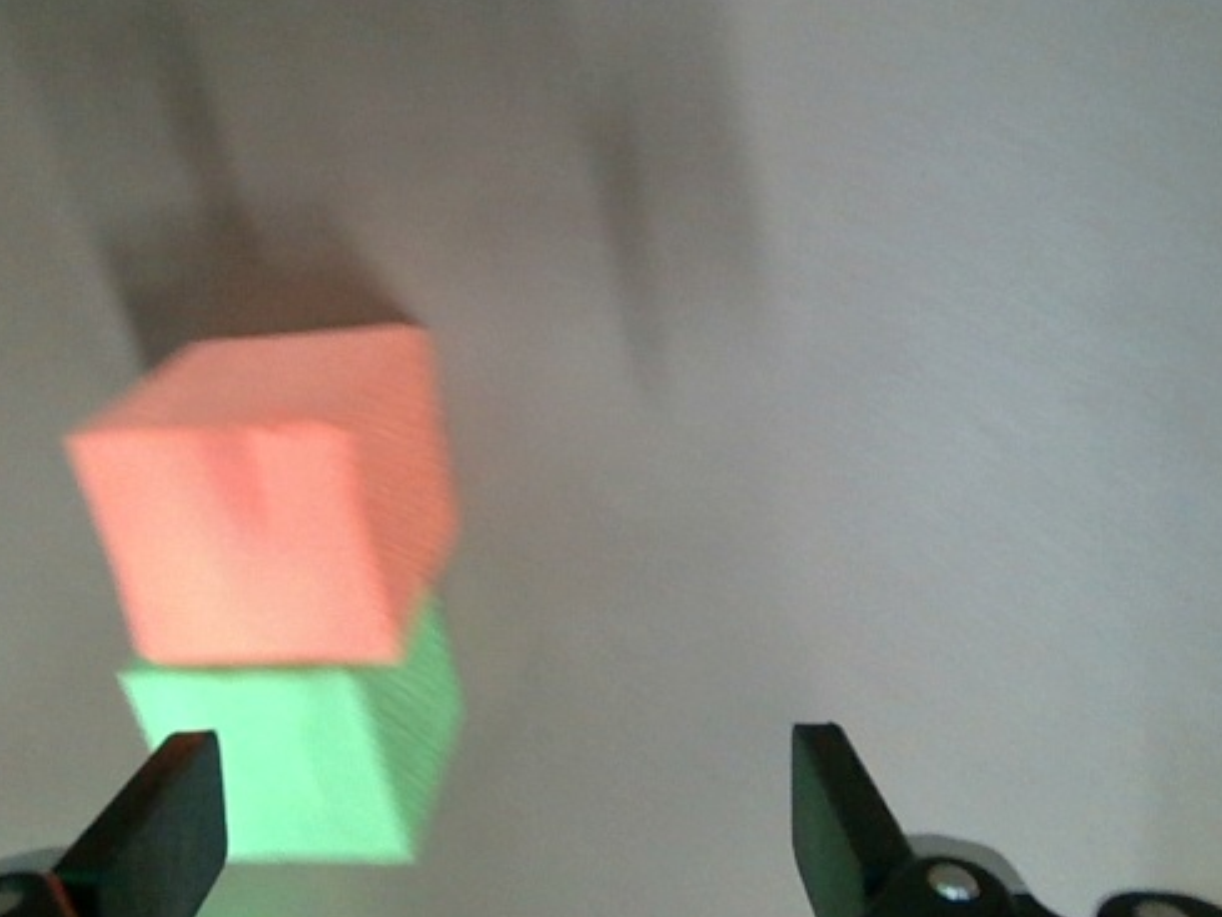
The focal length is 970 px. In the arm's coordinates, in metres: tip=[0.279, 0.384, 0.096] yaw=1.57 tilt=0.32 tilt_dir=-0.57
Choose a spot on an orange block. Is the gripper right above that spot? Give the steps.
Orange block: pixel (263, 483)
Where the gripper would land: (594, 474)
Error right in the picture: about -0.061 m
Error up in the picture: about 0.023 m
Picture right, in the arm's axes = (cos(yaw), sin(yaw)) = (cos(1.57), sin(1.57)) = (0.001, 1.000)
Picture up, in the arm's axes = (-sin(yaw), cos(yaw)) = (-1.000, 0.001)
Move = error right * picture right + error up * picture up = -0.061 * (0.001, 1.000) + 0.023 * (-1.000, 0.001) = (-0.023, -0.061) m
Goal = tip + move = (0.279, 0.384) + (-0.023, -0.061) = (0.256, 0.323) m
Length of the move = sqrt((-0.023)^2 + (-0.061)^2) = 0.065 m
Lined up (within 0.02 m)? 0.065 >= 0.02, so no
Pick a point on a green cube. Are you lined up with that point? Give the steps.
Green cube: pixel (336, 748)
Where the gripper would land: (594, 474)
Error right in the picture: about -0.055 m
Error up in the picture: about -0.049 m
Picture right, in the arm's axes = (cos(yaw), sin(yaw)) = (cos(1.57), sin(1.57)) = (0.001, 1.000)
Picture up, in the arm's axes = (-sin(yaw), cos(yaw)) = (-1.000, 0.001)
Move = error right * picture right + error up * picture up = -0.055 * (0.001, 1.000) + (-0.049) * (-1.000, 0.001) = (0.049, -0.055) m
Goal = tip + move = (0.279, 0.384) + (0.049, -0.055) = (0.328, 0.329) m
Length of the move = sqrt(0.049^2 + (-0.055)^2) = 0.074 m
Lined up (within 0.02 m)? 0.074 >= 0.02, so no
